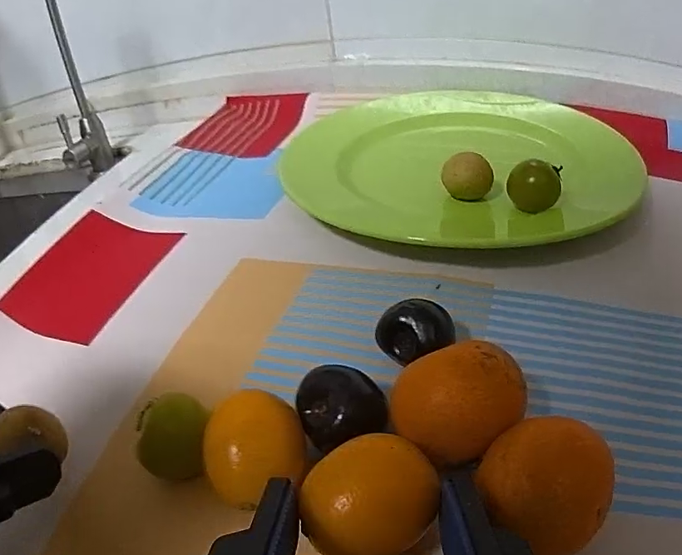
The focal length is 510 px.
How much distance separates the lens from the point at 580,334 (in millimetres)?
187

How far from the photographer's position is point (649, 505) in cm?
12.5

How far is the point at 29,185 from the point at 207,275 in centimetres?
39.0

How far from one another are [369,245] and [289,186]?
0.192ft

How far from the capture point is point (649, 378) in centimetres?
16.4

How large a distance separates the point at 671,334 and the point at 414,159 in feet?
0.624

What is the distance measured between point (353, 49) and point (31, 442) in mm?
383

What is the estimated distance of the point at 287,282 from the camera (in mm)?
239

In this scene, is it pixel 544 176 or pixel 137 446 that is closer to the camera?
pixel 137 446

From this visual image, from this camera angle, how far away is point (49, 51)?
505 millimetres

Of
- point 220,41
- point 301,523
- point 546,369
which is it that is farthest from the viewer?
point 220,41

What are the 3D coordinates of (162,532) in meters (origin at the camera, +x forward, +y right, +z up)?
(0.143, -0.059, -0.080)

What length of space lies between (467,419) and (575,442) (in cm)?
3.0

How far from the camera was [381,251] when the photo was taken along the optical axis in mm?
248

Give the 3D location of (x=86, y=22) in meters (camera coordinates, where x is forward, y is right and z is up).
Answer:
(0.467, -0.281, 0.292)

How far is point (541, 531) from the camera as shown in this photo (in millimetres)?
102

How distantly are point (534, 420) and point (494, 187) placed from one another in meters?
0.182

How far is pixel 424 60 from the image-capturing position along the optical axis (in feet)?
1.281

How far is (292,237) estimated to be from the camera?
271 millimetres

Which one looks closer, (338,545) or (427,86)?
(338,545)

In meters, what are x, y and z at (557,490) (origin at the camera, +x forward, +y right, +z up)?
(0.103, 0.050, -0.048)

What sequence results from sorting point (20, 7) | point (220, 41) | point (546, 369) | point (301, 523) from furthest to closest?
1. point (20, 7)
2. point (220, 41)
3. point (546, 369)
4. point (301, 523)

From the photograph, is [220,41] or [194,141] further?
[220,41]
